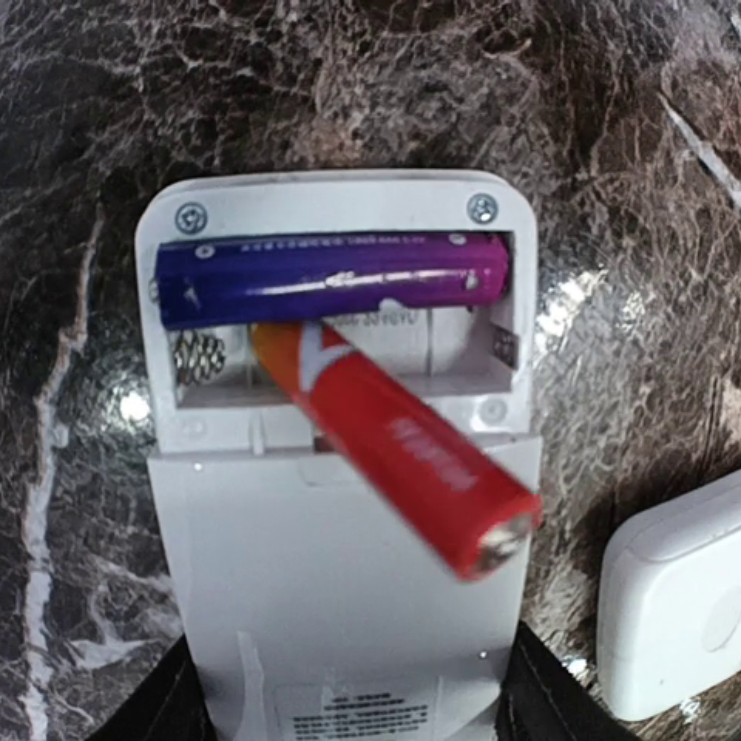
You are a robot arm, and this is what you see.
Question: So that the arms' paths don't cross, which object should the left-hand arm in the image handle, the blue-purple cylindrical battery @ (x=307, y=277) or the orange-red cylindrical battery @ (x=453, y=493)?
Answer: The blue-purple cylindrical battery

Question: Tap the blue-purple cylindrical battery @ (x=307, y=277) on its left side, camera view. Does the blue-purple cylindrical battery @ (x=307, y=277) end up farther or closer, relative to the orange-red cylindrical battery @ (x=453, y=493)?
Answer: Closer

